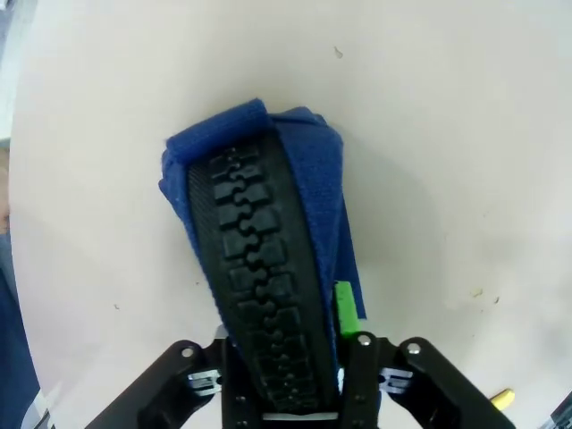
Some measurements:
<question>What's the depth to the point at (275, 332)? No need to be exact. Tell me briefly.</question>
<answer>Looks like 3 inches.</answer>
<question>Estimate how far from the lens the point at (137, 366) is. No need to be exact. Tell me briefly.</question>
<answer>Its depth is about 8 inches.</answer>
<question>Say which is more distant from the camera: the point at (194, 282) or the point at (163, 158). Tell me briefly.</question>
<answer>My answer is the point at (194, 282).</answer>
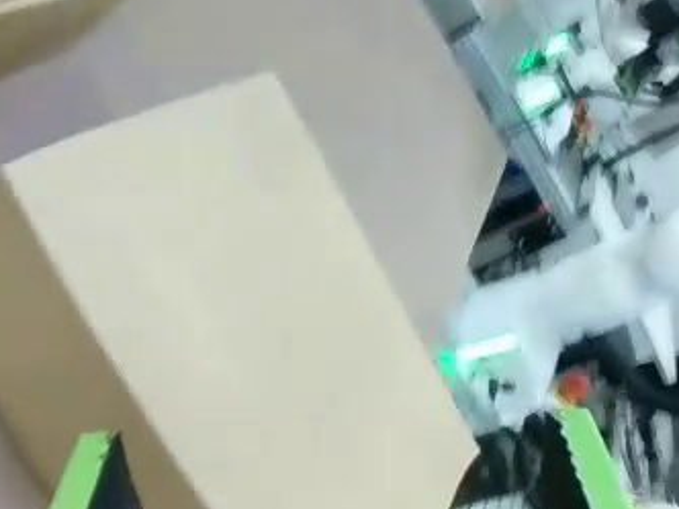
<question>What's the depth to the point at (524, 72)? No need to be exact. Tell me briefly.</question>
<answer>Looks like 85 inches.</answer>
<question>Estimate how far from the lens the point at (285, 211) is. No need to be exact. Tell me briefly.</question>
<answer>Its depth is about 15 inches.</answer>
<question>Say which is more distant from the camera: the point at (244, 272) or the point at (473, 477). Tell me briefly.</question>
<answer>My answer is the point at (473, 477).</answer>
